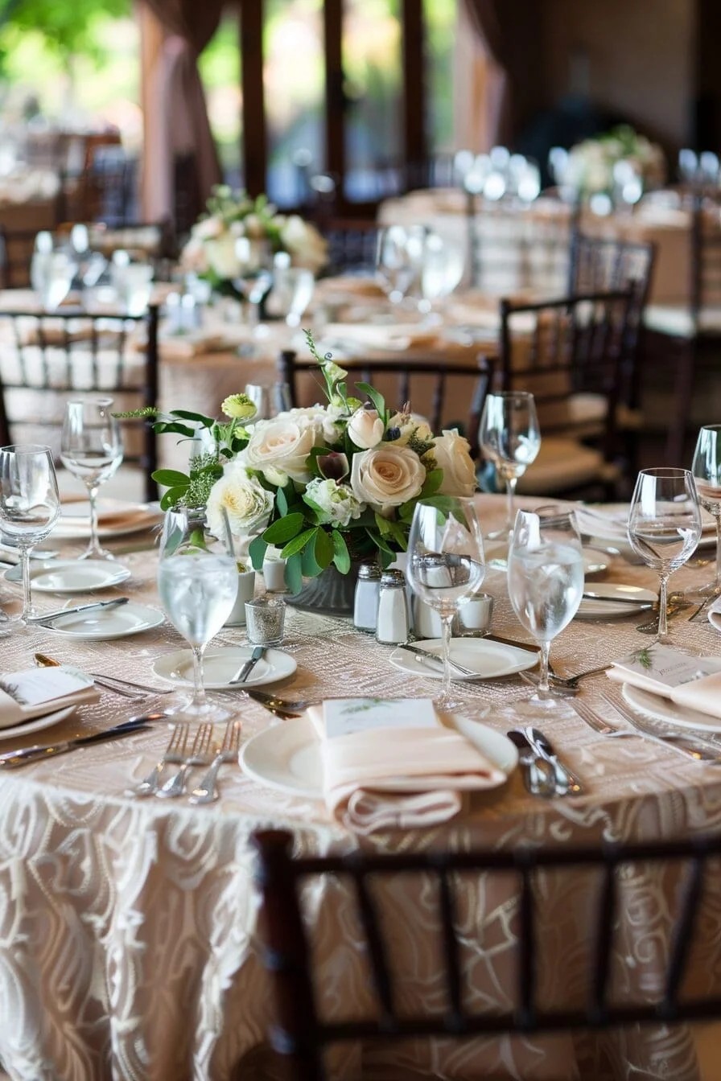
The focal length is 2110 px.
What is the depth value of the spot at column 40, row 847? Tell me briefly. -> The spot at column 40, row 847 sits about 196 centimetres away.
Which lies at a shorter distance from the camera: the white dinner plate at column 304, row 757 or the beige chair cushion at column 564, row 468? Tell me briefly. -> The white dinner plate is the nearer one.
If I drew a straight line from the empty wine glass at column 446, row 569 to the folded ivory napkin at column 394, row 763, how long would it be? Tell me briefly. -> approx 27 centimetres
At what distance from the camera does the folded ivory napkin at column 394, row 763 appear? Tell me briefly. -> About 193 centimetres.
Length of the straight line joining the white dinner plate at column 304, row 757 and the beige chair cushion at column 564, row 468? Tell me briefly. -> Somewhere around 241 centimetres.
